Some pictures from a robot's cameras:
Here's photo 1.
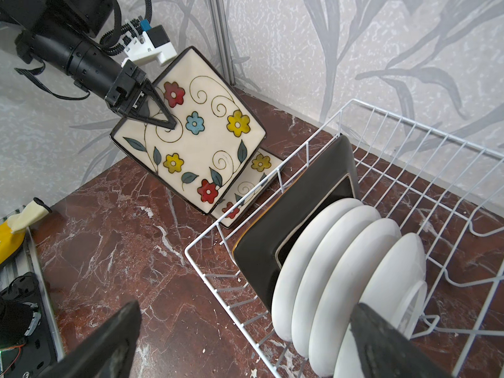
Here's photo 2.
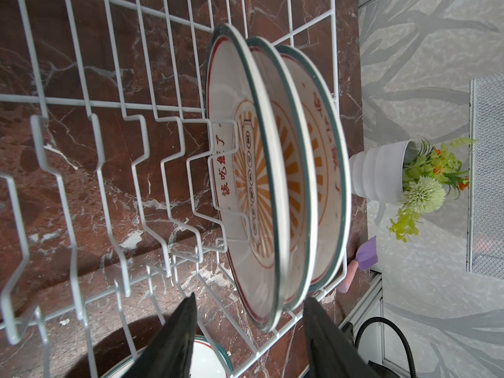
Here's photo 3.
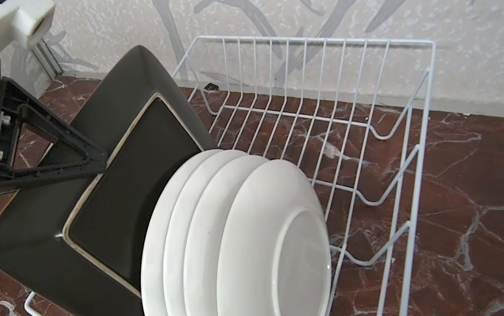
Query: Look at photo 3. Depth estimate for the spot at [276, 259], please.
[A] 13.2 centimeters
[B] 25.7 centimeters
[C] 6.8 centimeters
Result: B
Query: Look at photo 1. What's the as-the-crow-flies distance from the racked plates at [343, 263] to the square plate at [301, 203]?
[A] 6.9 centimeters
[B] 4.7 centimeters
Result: A
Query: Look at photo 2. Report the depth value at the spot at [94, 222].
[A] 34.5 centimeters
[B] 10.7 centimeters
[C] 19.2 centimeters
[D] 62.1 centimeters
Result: C
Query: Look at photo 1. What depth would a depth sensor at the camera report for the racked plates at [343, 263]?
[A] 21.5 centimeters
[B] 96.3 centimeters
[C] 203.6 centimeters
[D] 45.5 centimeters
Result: A
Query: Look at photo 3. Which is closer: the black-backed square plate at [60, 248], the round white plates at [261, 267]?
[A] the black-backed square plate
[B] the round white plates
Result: A
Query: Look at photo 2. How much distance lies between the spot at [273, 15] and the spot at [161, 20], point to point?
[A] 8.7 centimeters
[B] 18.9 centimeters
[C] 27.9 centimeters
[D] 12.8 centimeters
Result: B
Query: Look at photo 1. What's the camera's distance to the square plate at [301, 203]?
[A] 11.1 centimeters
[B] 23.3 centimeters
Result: B
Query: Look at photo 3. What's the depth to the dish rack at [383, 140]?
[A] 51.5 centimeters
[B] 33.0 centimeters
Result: A
